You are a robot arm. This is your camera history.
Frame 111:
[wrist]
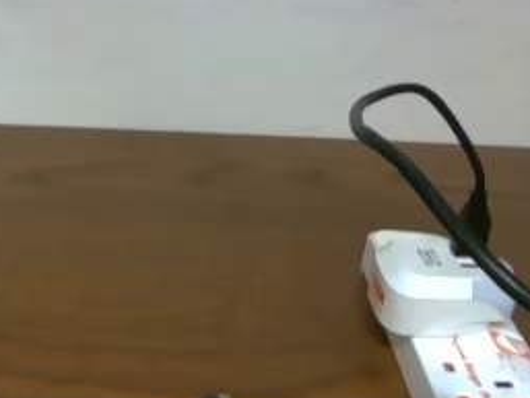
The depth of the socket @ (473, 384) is 0.313 m.
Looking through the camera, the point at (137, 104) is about 0.593 m away.
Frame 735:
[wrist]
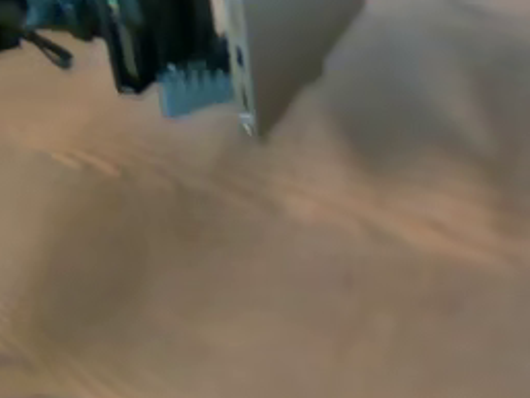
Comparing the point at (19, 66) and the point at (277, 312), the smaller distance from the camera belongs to the point at (277, 312).
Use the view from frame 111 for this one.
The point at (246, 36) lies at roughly 0.574 m from the camera.
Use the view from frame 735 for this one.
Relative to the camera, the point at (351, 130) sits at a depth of 0.512 m.
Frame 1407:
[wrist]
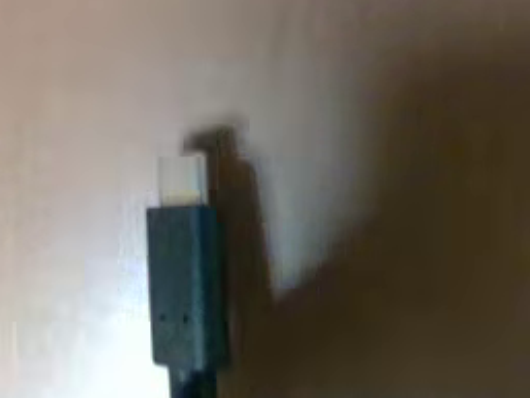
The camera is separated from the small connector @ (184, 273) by 0.092 m.
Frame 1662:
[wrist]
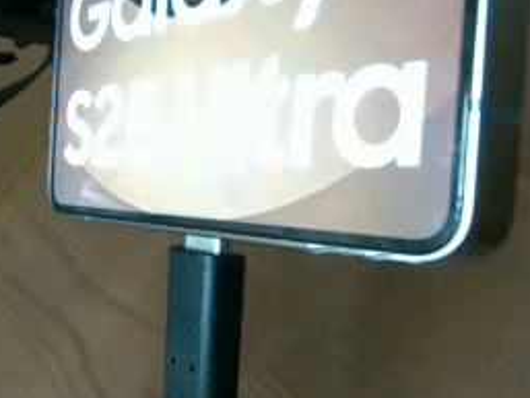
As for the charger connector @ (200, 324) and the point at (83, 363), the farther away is the point at (83, 363).
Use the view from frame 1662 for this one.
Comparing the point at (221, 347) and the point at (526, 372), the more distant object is the point at (526, 372).
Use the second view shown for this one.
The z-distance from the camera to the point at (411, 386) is 0.358 m.
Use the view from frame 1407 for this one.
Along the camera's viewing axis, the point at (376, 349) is 0.098 m out.
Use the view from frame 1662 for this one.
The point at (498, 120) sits 0.065 m from the camera.
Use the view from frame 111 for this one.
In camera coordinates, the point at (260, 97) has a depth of 0.601 m.
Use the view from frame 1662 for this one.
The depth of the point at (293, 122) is 0.077 m.
